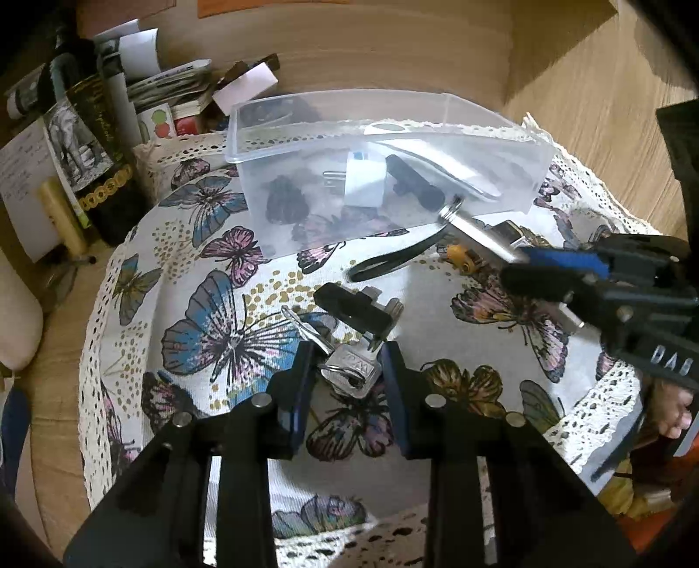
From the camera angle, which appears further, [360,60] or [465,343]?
[360,60]

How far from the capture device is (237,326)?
0.442 feet

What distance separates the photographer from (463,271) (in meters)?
0.166

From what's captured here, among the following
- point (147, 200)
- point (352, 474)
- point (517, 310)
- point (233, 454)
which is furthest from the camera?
point (147, 200)

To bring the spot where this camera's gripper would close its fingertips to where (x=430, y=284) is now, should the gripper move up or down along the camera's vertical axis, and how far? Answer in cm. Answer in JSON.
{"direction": "up", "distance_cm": 3.4}

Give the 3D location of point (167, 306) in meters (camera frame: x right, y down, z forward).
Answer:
(-0.111, 0.015, 0.136)

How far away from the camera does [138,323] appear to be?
0.410 feet

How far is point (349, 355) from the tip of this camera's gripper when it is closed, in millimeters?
10

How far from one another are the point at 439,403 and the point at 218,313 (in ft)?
0.399

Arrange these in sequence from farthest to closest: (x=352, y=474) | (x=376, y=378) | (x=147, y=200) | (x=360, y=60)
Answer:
(x=360, y=60) → (x=147, y=200) → (x=376, y=378) → (x=352, y=474)

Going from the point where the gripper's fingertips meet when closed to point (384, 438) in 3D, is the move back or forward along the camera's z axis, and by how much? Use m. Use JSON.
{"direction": "back", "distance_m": 0.029}

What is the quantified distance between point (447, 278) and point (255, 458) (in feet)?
0.474

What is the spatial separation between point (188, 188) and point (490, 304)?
0.268m

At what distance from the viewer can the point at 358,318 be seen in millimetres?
135

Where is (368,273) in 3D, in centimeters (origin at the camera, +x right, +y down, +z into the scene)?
(1.1, -0.5, 15.8)

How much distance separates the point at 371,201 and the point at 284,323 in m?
0.087

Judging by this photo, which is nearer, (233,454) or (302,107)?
(233,454)

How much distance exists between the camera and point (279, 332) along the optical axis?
0.135 m

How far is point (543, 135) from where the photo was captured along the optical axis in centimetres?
31.5

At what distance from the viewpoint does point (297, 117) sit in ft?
0.792

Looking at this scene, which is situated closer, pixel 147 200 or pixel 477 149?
pixel 477 149

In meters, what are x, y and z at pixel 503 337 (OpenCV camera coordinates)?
(0.088, 0.032, 0.134)

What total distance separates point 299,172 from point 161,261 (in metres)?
0.126

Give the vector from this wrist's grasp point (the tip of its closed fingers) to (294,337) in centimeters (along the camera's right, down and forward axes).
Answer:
(-2.8, -0.6, 0.3)

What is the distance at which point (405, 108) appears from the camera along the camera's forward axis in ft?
0.884

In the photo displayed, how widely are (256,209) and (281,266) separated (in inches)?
1.59

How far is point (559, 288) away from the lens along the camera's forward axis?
9.4cm
